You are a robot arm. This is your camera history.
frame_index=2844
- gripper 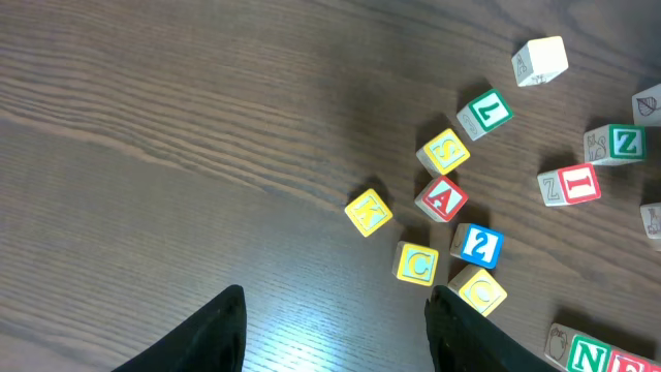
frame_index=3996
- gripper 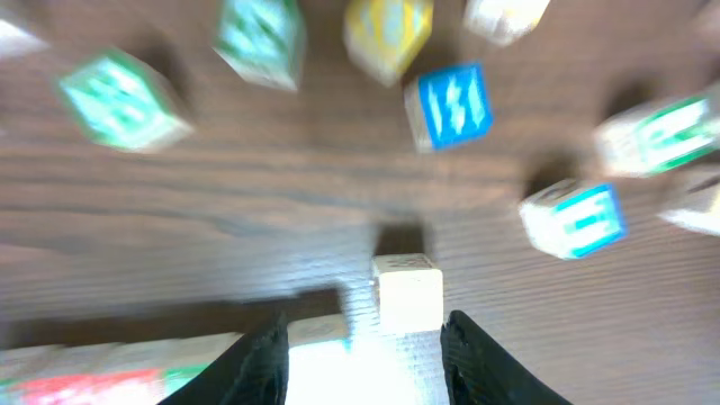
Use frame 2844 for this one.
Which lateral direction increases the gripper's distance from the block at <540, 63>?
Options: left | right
left

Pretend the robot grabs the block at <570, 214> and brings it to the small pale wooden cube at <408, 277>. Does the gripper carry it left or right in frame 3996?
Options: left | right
left

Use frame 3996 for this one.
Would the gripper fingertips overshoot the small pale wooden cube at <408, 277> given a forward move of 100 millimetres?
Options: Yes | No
Yes

